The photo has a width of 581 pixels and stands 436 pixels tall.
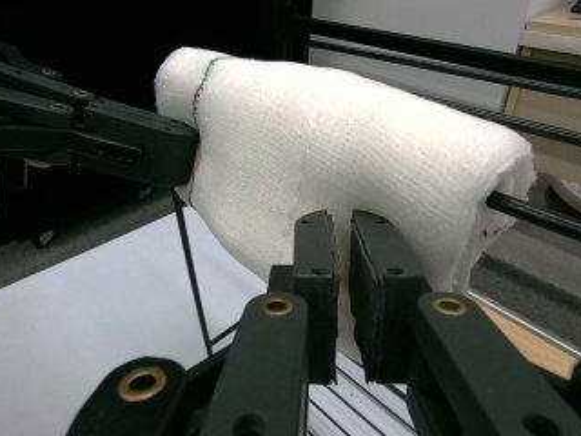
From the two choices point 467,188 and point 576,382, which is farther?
point 467,188

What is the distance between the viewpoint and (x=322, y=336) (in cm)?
7.4

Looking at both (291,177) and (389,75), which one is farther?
(389,75)

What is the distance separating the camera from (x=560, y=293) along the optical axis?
3.998 feet

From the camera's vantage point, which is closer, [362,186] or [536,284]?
[362,186]

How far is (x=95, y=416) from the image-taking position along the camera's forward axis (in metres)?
0.049

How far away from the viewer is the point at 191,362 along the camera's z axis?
0.362 m

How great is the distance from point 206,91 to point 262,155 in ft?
0.139

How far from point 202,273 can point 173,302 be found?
0.160 feet

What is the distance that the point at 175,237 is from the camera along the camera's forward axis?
0.512 m

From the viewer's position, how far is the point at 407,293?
0.072 meters

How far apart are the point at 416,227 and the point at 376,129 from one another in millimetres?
26

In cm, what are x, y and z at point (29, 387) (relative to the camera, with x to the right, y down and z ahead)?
(-22.4, 14.6, 34.7)

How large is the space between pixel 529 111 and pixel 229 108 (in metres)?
1.316

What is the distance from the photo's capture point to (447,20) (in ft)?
3.902

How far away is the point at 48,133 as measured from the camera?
135mm

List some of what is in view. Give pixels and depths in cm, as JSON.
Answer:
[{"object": "towel", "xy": [349, 137], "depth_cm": 9.9}]

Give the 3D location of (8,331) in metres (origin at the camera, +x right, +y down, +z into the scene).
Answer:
(-0.276, 0.111, 0.395)
